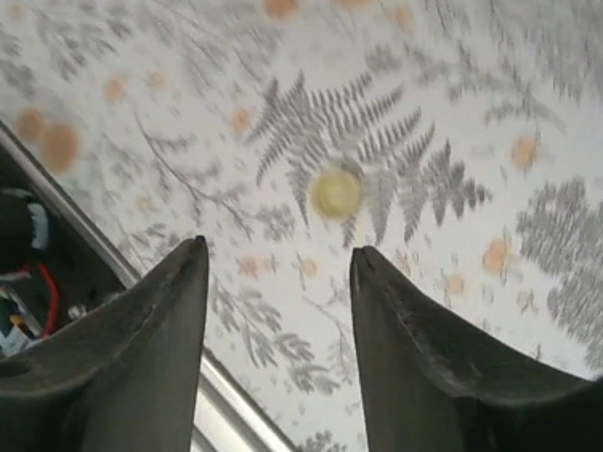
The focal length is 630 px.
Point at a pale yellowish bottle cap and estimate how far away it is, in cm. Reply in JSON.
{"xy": [337, 193], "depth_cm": 38.5}
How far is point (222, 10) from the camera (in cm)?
43.9
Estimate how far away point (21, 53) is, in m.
0.528
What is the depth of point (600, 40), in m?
0.327
